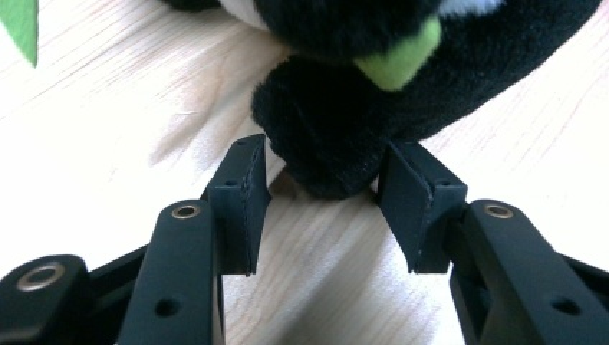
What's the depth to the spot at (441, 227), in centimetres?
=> 7.2 cm
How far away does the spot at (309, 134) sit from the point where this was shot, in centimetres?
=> 8.6 cm
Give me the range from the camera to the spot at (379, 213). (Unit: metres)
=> 0.107 m
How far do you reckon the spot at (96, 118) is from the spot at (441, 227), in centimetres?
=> 12.7 cm
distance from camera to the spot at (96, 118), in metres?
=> 0.120 m
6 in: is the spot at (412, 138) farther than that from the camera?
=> no
